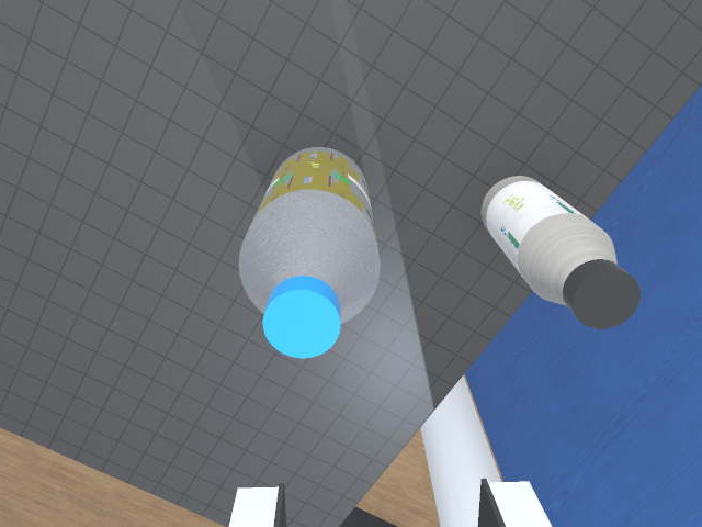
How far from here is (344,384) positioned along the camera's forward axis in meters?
0.442

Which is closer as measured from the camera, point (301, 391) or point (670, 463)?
point (301, 391)

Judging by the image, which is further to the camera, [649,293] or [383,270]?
[649,293]

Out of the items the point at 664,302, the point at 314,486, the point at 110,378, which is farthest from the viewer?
the point at 664,302

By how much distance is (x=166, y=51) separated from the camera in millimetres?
344

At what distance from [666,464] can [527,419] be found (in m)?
0.266

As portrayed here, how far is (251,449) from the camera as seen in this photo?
0.466 m

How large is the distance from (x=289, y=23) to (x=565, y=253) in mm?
213

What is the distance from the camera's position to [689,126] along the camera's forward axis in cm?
90.6

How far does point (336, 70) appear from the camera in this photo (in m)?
0.351

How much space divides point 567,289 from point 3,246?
1.240ft

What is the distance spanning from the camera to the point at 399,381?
0.441 metres

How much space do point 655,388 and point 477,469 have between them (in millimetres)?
244

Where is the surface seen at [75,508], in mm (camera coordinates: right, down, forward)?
(-840, 745, 1644)

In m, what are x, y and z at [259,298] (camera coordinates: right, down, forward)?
(-0.042, 0.016, 0.247)

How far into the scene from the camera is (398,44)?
0.346 m

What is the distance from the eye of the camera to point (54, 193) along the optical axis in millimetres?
378

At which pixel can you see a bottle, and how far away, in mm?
(310, 251), 232 mm
